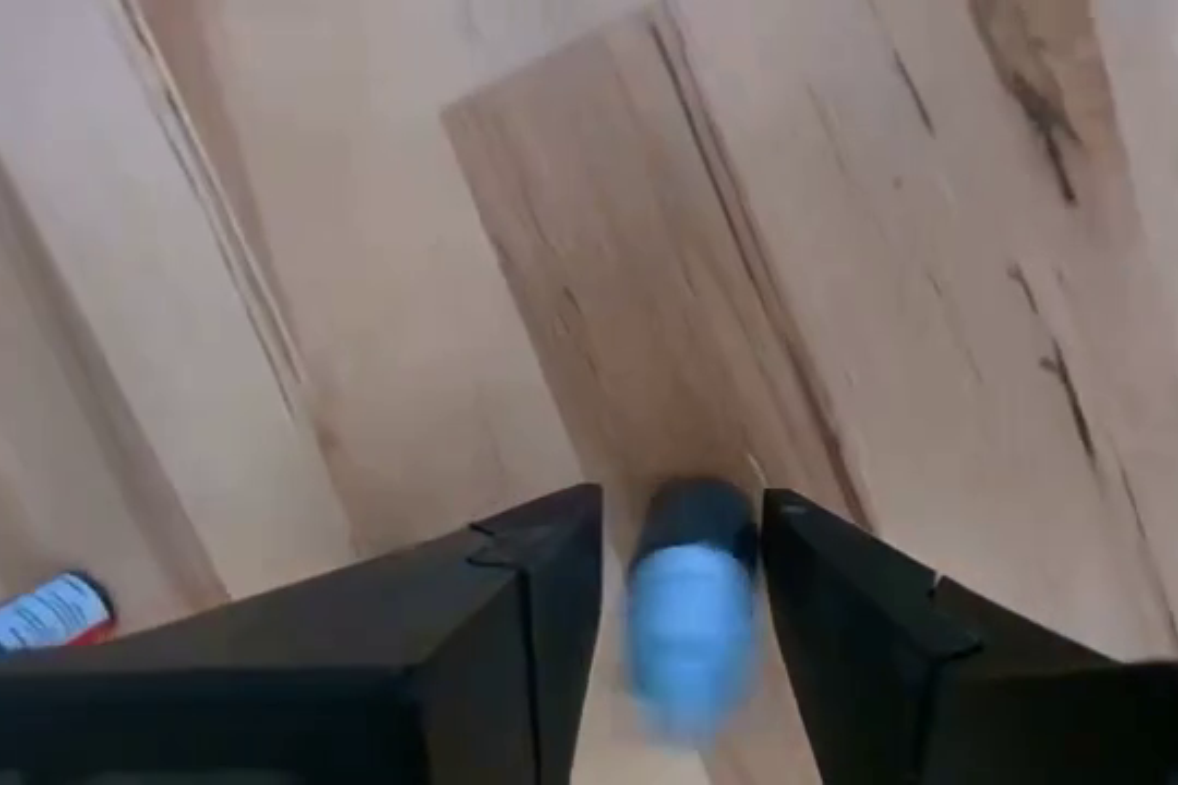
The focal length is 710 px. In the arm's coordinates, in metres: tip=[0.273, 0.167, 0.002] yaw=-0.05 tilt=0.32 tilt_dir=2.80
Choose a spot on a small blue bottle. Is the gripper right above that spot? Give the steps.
Small blue bottle: pixel (690, 600)
Spot straight below the gripper: (692, 513)
Gap right in the image ≈ 0.004 m
Gap up in the image ≈ -0.004 m
Image right, in the arm's axes = (cos(yaw), sin(yaw)) = (cos(-0.05), sin(-0.05)) = (0.999, -0.050)
Image up, in the arm's axes = (-sin(yaw), cos(yaw)) = (0.050, 0.999)
Move = gap right × image right + gap up × image up = 0.004 × (0.999, -0.050) + (-0.004) × (0.050, 0.999) = (0.004, -0.004) m
Target = tip + move = (0.273, 0.167) + (0.004, -0.004) = (0.277, 0.163) m
Distance to move = √(0.004² + (-0.004)²) = 0.006 m
Lined up (within 0.02 m)? 0.006 < 0.02, so yes
